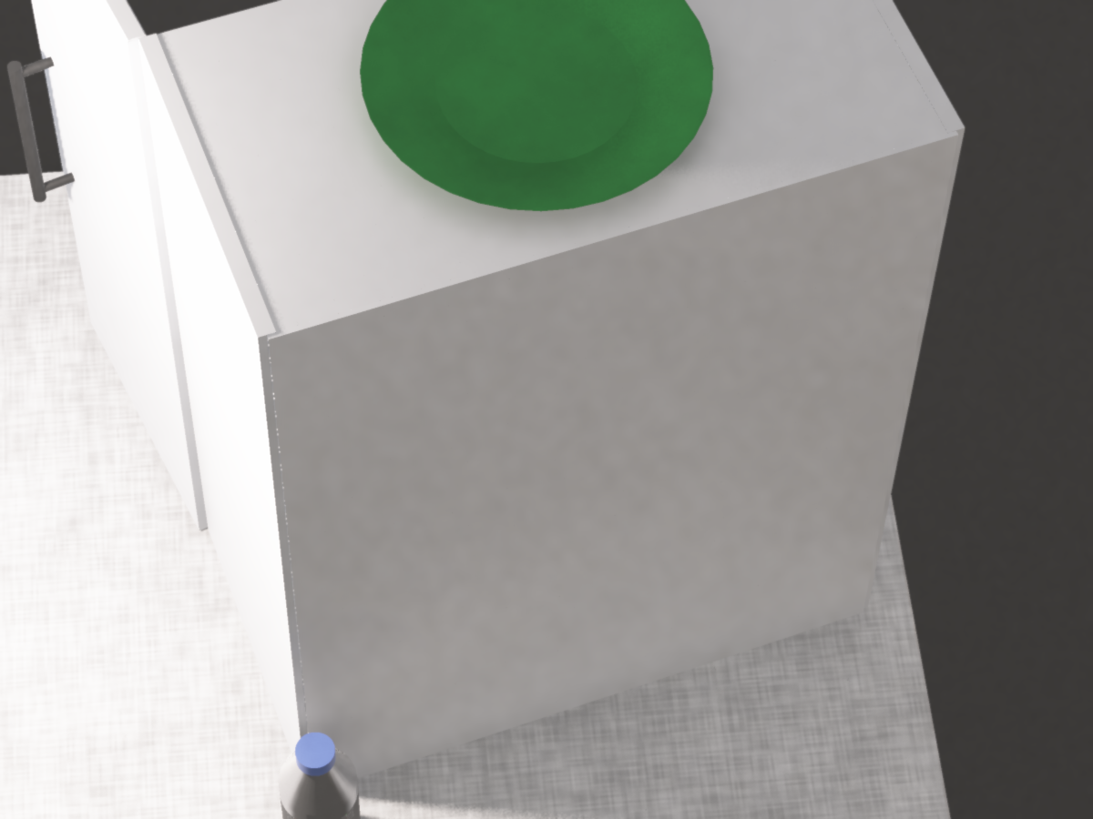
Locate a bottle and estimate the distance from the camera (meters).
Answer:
(319, 782), 2.382 meters

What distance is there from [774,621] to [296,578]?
1.633 ft

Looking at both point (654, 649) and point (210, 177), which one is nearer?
point (210, 177)

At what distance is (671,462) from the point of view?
7.583ft

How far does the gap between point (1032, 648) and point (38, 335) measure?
133.7 centimetres

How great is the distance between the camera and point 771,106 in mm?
2107

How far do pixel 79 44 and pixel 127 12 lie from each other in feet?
0.541

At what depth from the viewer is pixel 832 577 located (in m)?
2.557

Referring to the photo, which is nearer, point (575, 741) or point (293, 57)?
point (293, 57)

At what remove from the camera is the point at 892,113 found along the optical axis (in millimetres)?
2106

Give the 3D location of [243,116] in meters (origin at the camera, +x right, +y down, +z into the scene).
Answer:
(-0.200, -0.194, 2.096)

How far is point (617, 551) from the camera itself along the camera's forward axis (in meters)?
2.391

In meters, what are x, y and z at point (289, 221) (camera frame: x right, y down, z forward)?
(-0.166, -0.122, 2.049)

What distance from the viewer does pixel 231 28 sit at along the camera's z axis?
2.137 m

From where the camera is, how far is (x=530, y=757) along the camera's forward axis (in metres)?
2.552

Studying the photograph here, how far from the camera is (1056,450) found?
3744 millimetres

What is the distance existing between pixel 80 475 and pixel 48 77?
380 millimetres

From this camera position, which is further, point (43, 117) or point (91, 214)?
point (43, 117)
